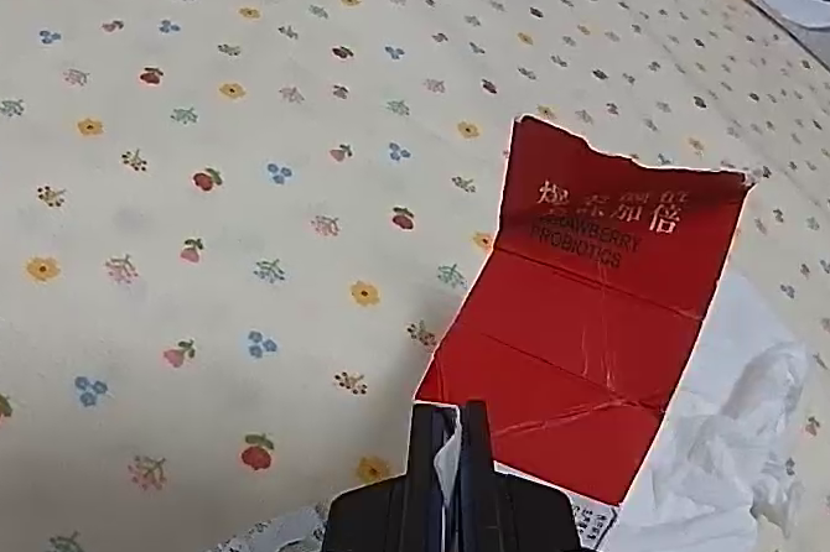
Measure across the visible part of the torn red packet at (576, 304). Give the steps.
Actual span ≈ 4.3 cm
Opposite edges: (482, 270), (694, 347)
Apparent span = √((694 − 482)² + (347 − 270)²) = 226 px
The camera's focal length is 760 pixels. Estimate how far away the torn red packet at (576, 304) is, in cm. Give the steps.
Depth = focal length × actual span / apparent span = 760 × 4.3 / 226 = 14.5 cm
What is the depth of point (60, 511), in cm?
12.7
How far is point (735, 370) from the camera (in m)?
0.20
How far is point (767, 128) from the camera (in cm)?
37.7
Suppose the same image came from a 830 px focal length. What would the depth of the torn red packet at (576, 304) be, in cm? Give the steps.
Depth = focal length × actual span / apparent span = 830 × 4.3 / 226 = 15.8 cm
